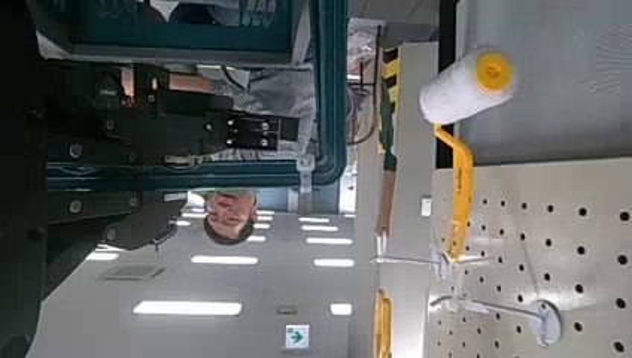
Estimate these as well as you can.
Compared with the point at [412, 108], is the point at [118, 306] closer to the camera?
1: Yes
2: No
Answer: 2
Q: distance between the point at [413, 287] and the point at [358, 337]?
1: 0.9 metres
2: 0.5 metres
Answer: 1
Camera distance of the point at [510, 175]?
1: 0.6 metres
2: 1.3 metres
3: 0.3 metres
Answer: 3
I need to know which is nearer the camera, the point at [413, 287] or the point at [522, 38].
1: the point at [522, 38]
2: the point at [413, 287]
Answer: 1
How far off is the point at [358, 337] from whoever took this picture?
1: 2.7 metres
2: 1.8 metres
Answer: 1
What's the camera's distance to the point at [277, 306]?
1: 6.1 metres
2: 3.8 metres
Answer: 2
